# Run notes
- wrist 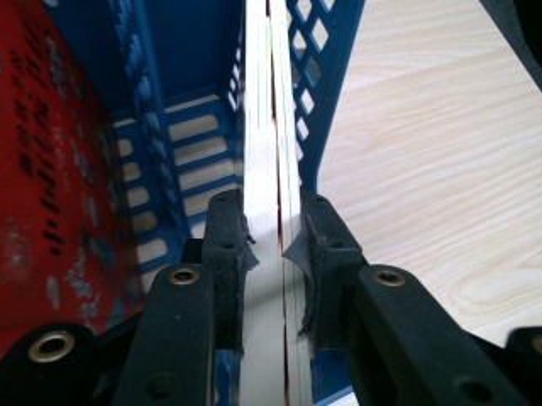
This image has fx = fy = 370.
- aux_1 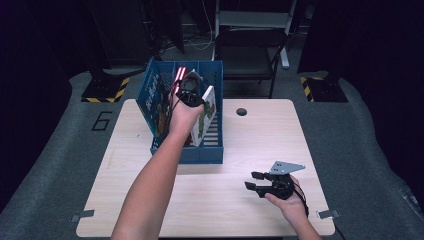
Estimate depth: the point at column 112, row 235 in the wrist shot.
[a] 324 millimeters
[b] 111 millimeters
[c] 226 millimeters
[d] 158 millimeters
c
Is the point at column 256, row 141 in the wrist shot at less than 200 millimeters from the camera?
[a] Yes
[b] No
a
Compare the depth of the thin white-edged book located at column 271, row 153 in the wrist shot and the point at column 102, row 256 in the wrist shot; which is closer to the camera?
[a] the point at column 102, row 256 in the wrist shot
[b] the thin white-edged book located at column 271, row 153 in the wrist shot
b
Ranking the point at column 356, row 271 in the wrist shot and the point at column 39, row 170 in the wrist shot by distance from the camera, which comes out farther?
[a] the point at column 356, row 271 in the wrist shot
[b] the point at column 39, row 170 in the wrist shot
b
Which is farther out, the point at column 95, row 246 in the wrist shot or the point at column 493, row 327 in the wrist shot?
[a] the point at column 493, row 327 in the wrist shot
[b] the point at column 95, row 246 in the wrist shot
a
